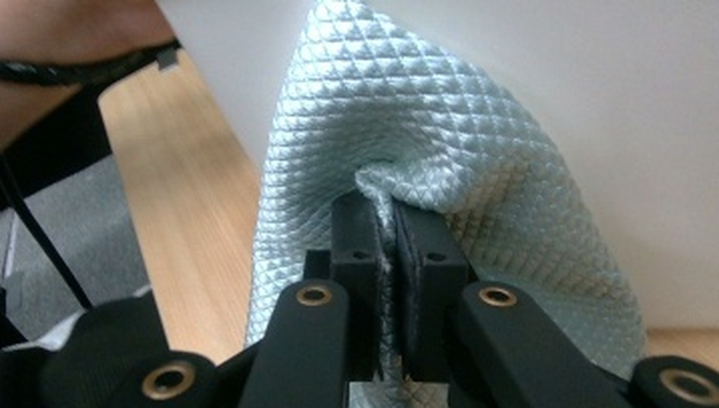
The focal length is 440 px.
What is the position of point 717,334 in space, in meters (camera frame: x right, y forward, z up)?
(0.131, 0.166, -0.048)

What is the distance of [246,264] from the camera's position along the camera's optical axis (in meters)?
0.228

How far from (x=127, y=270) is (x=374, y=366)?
4.143 ft

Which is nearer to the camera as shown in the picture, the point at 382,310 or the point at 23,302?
the point at 382,310

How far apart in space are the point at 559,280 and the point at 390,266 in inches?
1.65

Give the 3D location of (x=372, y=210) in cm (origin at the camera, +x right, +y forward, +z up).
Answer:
(0.3, 9.4, -0.1)

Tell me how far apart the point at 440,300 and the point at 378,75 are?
0.138ft

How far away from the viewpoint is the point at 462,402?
0.073 metres

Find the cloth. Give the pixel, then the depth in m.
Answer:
[414, 139], 0.089 m

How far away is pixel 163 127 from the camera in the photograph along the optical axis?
1.162 ft

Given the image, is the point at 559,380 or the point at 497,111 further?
the point at 497,111

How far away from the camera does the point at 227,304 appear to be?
0.699 ft

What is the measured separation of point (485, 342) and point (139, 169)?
319 millimetres

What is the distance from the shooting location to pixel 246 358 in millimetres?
68

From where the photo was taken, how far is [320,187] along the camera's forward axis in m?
0.095

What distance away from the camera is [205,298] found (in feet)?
0.716

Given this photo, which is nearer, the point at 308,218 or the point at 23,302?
the point at 308,218

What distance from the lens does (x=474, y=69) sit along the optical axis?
8.3cm
